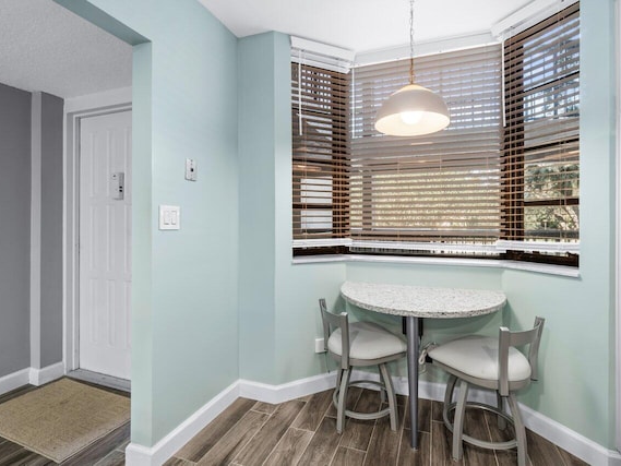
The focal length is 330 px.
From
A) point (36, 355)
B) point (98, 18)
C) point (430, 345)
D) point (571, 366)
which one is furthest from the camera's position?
point (36, 355)

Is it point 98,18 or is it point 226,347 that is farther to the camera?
point 226,347

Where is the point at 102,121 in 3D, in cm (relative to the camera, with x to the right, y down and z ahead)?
(-171, -92, 281)

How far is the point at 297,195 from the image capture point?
2.42 meters

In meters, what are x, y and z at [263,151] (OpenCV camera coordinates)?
(-0.32, -0.56, 2.29)

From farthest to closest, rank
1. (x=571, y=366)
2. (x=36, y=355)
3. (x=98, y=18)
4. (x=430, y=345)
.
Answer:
(x=36, y=355), (x=430, y=345), (x=571, y=366), (x=98, y=18)

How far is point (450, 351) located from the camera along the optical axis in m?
1.81

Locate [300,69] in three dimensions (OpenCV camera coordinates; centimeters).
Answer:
(-7, -118, 239)

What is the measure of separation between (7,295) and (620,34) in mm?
4234

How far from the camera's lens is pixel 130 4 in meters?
1.54

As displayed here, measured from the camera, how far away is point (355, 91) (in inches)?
100.0

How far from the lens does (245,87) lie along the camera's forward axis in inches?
92.5

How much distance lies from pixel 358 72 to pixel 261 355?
86.9 inches

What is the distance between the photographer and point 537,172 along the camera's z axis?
1.97m

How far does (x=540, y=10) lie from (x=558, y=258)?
4.73 ft

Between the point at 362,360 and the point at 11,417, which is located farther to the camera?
the point at 11,417

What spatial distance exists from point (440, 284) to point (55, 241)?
3.09 m

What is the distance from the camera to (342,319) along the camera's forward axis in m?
1.88

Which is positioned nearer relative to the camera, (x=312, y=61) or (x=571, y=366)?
(x=571, y=366)

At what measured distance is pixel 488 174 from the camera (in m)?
2.21

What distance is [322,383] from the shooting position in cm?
242

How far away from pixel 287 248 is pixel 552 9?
2121 millimetres

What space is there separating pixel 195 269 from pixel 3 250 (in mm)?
1796
